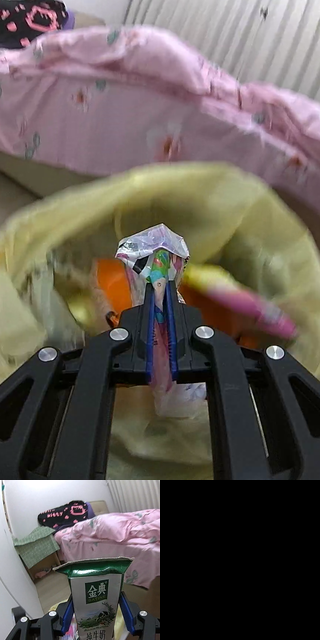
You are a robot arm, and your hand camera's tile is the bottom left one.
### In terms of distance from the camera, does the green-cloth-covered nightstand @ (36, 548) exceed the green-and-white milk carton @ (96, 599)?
Yes

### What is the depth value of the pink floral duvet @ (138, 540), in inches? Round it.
Around 19 in

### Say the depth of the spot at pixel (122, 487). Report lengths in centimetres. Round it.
Around 187 cm

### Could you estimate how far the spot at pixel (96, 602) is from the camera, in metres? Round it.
Around 0.10 m

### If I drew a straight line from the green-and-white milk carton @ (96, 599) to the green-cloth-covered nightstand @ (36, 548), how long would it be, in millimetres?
Around 1552 mm

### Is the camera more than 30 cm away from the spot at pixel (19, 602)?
Yes

